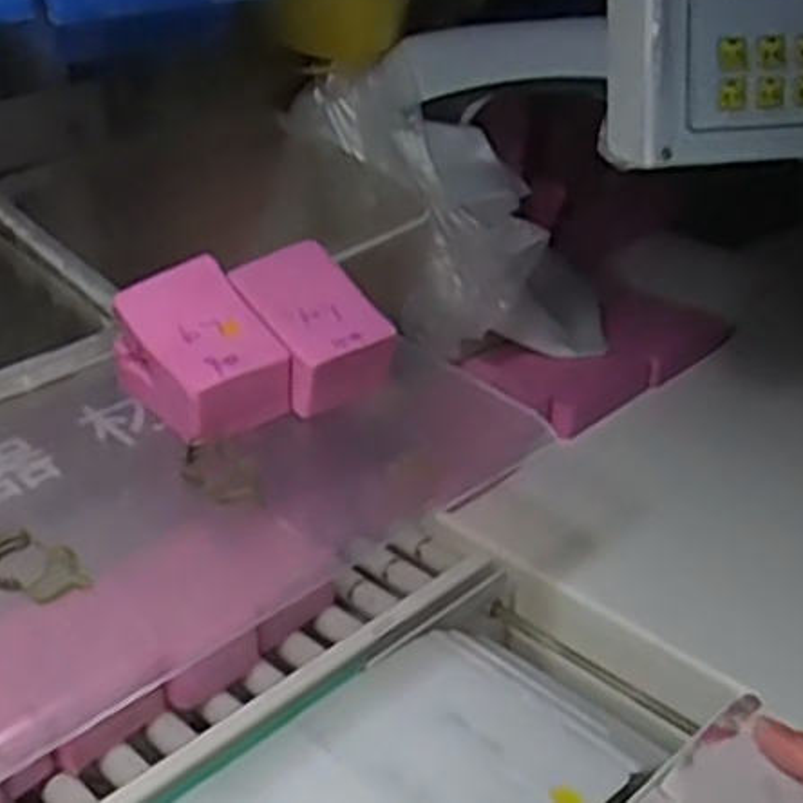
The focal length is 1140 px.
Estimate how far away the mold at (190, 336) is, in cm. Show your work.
Edges: (162, 271), (234, 433)
True size ≈ 7.6 cm
Size in the image = √((234 - 162)² + (433 - 271)²) = 177 px
Depth = focal length · true size / size in the image = 1140 · 7.6 / 177 = 48.9 cm
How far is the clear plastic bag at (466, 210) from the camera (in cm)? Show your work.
Edges: (387, 61), (571, 357)
True size ≈ 21.3 cm
Size in the image = √((571 - 387)² + (357 - 61)²) = 349 px
Depth = focal length · true size / size in the image = 1140 · 21.3 / 349 = 69.6 cm
